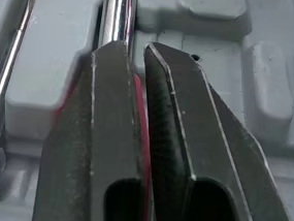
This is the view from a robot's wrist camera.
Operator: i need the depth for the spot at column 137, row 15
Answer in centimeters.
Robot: 12.7 centimeters
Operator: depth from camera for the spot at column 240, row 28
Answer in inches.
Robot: 5.1 inches
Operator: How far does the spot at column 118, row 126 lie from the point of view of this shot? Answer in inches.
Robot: 2.6 inches
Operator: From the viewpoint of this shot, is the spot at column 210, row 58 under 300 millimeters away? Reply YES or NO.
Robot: YES
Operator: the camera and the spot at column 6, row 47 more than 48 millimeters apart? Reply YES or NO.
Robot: YES
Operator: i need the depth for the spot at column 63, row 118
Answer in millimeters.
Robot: 75 millimeters
